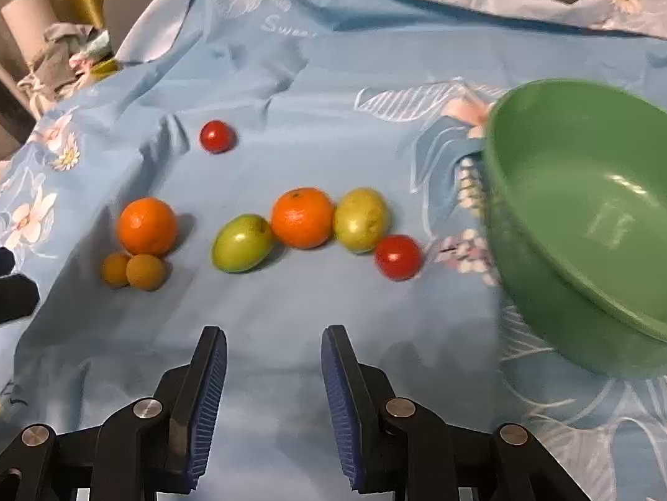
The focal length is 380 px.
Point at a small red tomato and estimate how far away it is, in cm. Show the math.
Pixel: (397, 253)
Edges: (398, 235), (398, 280)
Size in the image = 280 - 235 = 45 px
Real size ≈ 2.6 cm
Distance = focal length · real size / size in the image = 380 · 2.6 / 45 = 22.0 cm
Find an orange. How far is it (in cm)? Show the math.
Pixel: (304, 211)
Edges: (271, 214), (332, 221)
Size in the image = √((332 - 271)² + (221 - 214)²) = 61 px
Real size ≈ 3.9 cm
Distance = focal length · real size / size in the image = 380 · 3.9 / 61 = 24.3 cm
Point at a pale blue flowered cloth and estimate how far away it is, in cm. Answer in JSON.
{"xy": [387, 65], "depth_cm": 40.3}
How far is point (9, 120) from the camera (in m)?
1.148
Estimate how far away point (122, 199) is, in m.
0.310
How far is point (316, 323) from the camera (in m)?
0.215
